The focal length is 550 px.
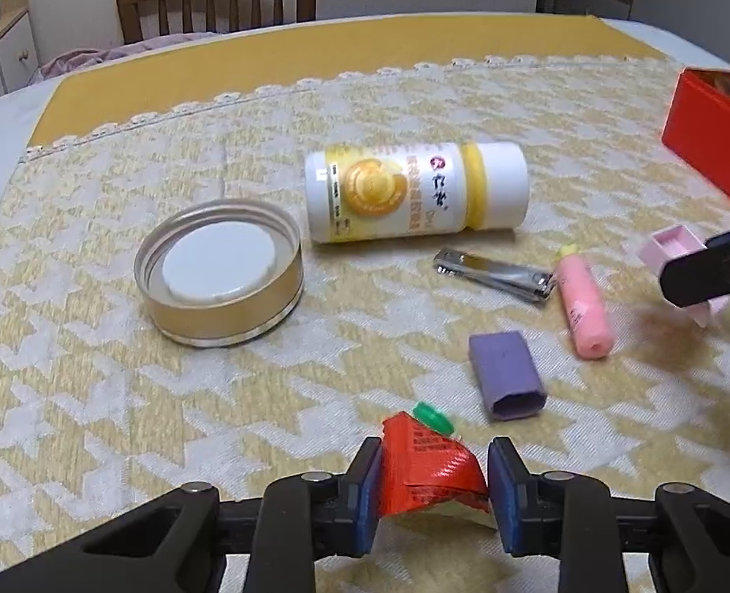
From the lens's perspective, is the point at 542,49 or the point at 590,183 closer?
the point at 590,183

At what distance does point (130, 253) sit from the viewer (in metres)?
0.279

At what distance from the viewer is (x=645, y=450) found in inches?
7.22

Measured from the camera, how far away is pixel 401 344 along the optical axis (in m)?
0.228

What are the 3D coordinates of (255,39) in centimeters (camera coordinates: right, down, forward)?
(-12.3, -27.2, 53.1)

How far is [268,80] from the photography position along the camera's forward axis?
0.441 m

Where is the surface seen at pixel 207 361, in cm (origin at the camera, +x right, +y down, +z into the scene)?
(-6.7, 2.6, 22.4)

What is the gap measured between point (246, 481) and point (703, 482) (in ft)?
0.558

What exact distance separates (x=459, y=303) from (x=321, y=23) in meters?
0.459

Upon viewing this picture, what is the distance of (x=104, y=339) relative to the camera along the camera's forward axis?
0.235 meters

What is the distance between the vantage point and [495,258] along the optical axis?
0.267 meters

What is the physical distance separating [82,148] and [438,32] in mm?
377

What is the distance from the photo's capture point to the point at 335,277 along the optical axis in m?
0.260

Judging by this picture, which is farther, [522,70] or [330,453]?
[522,70]

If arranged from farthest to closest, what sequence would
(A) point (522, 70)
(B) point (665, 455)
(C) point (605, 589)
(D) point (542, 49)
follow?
(D) point (542, 49)
(A) point (522, 70)
(B) point (665, 455)
(C) point (605, 589)

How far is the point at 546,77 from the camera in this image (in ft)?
1.494

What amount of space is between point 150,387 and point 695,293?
0.211 m

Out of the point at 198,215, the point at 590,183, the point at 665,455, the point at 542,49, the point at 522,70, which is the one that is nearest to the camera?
the point at 665,455

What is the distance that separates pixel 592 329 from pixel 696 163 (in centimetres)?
22.4

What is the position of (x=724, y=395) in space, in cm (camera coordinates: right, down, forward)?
(15.6, 4.3, 19.9)

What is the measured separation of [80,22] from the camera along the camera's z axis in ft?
3.236

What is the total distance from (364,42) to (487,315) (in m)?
0.383
